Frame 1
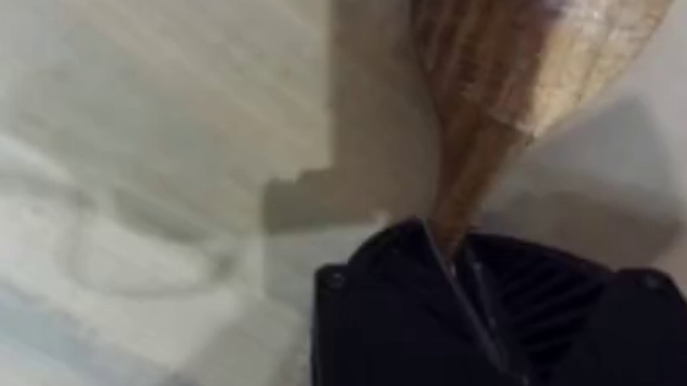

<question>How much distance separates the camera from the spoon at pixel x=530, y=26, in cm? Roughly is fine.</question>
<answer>That's 18 cm.</answer>
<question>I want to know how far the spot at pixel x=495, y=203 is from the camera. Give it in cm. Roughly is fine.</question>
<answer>I'd say 23 cm.</answer>
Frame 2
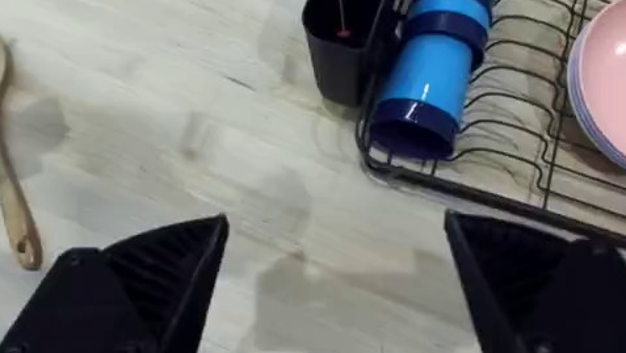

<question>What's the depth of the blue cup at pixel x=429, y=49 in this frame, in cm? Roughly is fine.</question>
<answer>Close to 40 cm.</answer>
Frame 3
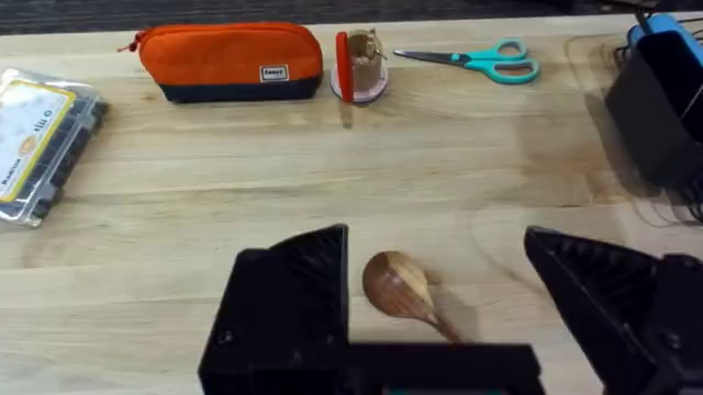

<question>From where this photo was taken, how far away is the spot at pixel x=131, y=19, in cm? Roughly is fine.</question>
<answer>Roughly 175 cm.</answer>
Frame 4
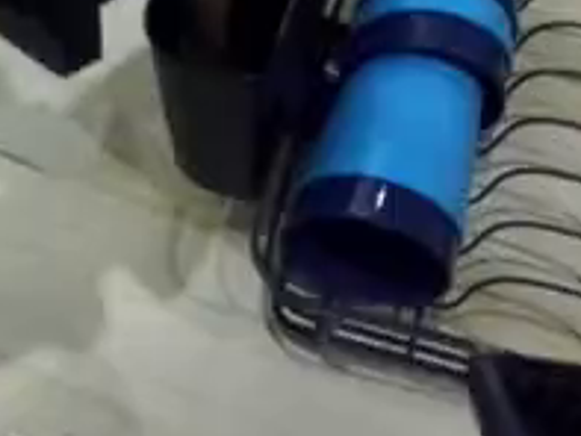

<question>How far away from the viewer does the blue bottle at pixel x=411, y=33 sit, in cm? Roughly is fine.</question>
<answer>Approximately 47 cm.</answer>
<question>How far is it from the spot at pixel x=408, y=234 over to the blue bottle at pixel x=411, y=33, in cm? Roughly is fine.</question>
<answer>I'd say 9 cm.</answer>
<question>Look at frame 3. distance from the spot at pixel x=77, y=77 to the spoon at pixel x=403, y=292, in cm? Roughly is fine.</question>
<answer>Looks like 55 cm.</answer>
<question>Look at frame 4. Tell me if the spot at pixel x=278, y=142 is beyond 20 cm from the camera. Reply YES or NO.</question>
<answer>YES.</answer>
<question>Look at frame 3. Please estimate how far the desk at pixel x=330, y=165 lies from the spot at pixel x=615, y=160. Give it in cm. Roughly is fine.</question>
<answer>Best guess: 38 cm.</answer>
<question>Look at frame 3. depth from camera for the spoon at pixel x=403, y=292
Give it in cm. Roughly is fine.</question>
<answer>That's 46 cm.</answer>
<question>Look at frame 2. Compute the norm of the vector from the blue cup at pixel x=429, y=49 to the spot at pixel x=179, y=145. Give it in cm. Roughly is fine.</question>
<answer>Somewhere around 24 cm.</answer>
